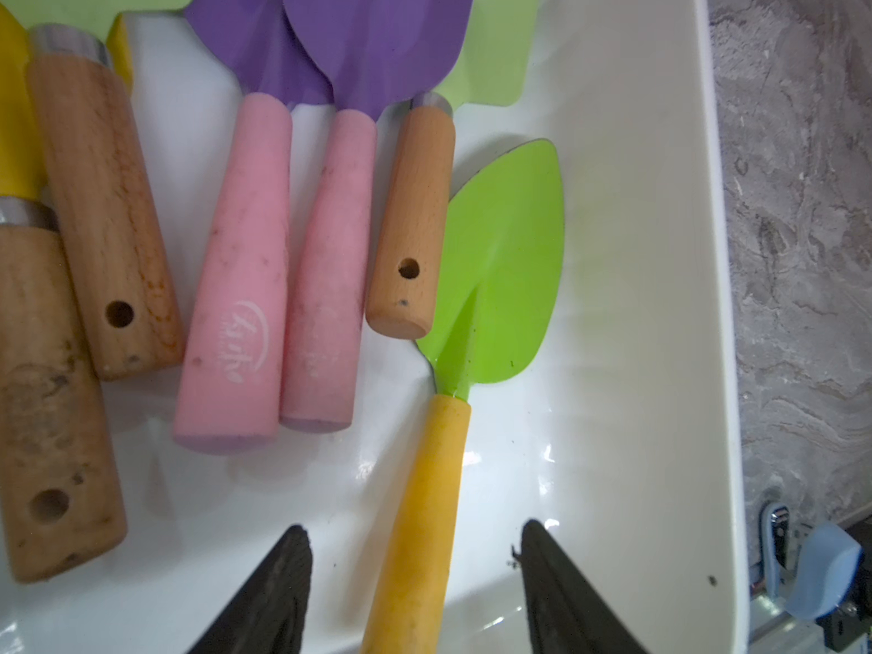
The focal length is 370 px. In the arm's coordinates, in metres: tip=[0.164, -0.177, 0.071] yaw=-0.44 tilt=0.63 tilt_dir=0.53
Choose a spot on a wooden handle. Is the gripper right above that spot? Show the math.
Wooden handle: pixel (400, 303)
Spot straight below the gripper: (360, 470)
Offset right in the image ≈ 0.002 m
Offset up in the image ≈ 0.059 m
Image right, in the arm's axes = (cos(yaw), sin(yaw)) = (cos(-0.44), sin(-0.44)) = (0.905, -0.426)
Image up, in the arm's axes = (-sin(yaw), cos(yaw)) = (0.426, 0.905)
Move = offset right × image right + offset up × image up = 0.002 × (0.905, -0.426) + 0.059 × (0.426, 0.905) = (0.027, 0.053) m
Goal = tip + move = (0.164, -0.177) + (0.027, 0.053) = (0.191, -0.124) m
Distance to move = √(0.027² + 0.053²) = 0.059 m
Lined up (within 0.02 m)? 0.059 ≥ 0.02, so no
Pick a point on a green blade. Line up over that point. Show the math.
Green blade: pixel (500, 266)
Spot straight below the gripper: (360, 470)
Offset right in the image ≈ 0.060 m
Offset up in the image ≈ 0.078 m
Image right, in the arm's axes = (cos(yaw), sin(yaw)) = (cos(-0.44), sin(-0.44)) = (0.905, -0.426)
Image up, in the arm's axes = (-sin(yaw), cos(yaw)) = (0.426, 0.905)
Move = offset right × image right + offset up × image up = 0.060 × (0.905, -0.426) + 0.078 × (0.426, 0.905) = (0.088, 0.045) m
Goal = tip + move = (0.164, -0.177) + (0.088, 0.045) = (0.252, -0.132) m
Distance to move = √(0.088² + 0.045²) = 0.099 m
Lined up before the move (within 0.02 m)? 0.099 ≥ 0.02, so no
